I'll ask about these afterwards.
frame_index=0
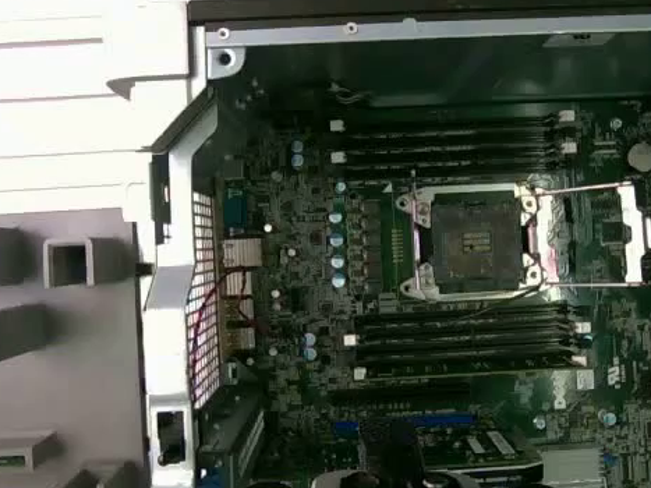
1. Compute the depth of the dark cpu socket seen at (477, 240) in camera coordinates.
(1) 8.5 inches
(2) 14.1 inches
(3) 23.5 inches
2
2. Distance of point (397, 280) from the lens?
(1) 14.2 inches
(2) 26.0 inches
1
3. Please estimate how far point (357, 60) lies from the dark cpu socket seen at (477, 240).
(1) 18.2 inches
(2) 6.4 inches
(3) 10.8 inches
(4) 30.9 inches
2
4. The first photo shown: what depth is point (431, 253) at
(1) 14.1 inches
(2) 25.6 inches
1
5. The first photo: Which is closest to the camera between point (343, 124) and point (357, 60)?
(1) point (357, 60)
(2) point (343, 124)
1
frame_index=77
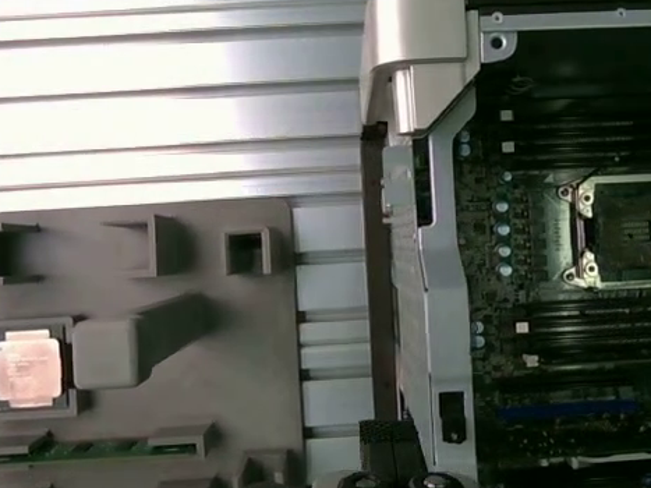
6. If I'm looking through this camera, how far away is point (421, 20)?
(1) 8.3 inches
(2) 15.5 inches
1
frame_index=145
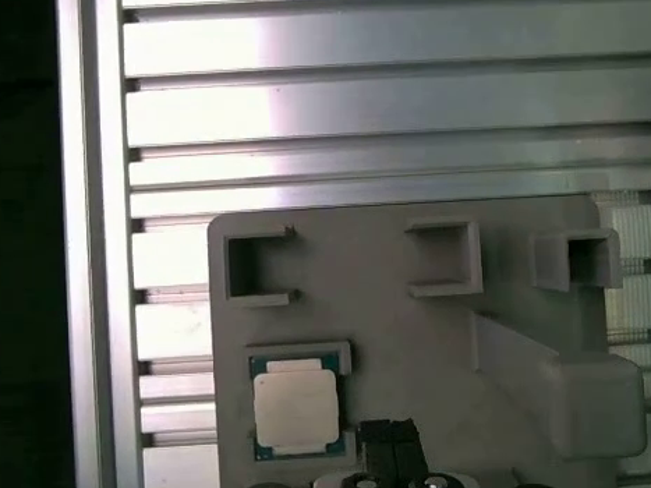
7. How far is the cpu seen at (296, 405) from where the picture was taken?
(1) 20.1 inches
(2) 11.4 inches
2
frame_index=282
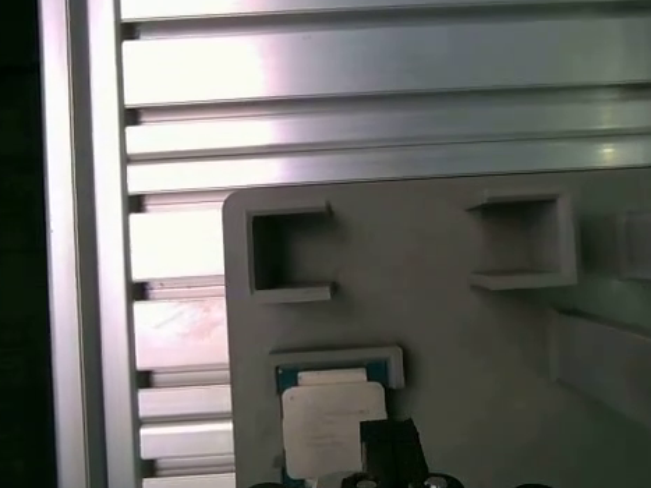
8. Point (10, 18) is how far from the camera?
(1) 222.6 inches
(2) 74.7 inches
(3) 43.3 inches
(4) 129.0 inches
3
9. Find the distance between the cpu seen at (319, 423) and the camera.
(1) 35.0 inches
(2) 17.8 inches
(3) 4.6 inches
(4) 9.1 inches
4
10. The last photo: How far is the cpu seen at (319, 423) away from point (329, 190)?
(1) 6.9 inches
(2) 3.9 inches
2
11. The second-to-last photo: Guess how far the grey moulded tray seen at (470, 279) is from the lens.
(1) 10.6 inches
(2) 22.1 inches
1
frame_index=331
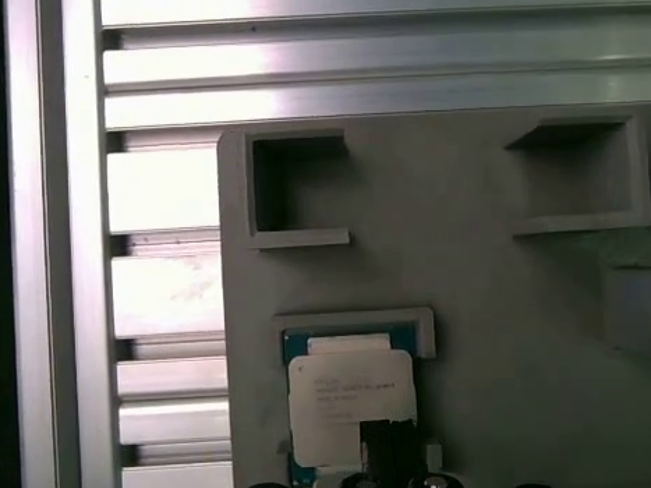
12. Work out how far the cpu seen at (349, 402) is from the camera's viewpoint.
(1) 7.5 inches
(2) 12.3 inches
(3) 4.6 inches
1
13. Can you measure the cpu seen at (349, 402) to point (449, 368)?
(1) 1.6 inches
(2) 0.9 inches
1
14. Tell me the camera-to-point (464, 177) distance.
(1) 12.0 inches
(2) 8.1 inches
2
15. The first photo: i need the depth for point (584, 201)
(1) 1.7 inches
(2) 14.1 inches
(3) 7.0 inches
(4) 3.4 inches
2
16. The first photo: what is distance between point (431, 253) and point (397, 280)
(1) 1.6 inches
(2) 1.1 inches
2
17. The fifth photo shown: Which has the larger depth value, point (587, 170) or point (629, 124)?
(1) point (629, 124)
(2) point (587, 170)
2
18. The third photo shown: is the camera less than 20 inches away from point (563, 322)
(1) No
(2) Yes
2
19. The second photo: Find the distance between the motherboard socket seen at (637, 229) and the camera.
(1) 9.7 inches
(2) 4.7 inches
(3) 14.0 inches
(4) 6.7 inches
3
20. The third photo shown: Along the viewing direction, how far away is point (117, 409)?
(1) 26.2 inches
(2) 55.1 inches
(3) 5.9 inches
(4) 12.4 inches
4
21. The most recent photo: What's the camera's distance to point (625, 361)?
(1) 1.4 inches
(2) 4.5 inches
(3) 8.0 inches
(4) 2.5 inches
3
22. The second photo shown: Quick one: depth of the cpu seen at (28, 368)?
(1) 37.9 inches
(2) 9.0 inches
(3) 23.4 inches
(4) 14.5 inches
4
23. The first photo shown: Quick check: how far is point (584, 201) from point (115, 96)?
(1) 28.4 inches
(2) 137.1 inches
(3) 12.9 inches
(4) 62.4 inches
3
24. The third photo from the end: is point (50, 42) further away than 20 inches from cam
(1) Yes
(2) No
1
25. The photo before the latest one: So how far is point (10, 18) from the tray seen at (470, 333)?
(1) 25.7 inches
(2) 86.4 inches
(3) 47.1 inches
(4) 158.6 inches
3
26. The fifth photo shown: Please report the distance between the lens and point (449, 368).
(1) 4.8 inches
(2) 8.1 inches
2
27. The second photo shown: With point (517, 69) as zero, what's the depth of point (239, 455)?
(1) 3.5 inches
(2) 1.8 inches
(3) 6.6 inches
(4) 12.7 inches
1
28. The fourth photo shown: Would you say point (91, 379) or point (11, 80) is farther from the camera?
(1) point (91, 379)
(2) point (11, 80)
2
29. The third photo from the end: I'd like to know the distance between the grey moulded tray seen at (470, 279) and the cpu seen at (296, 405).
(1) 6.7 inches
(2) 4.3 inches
2
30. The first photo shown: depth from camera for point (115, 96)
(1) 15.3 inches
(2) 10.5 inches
1
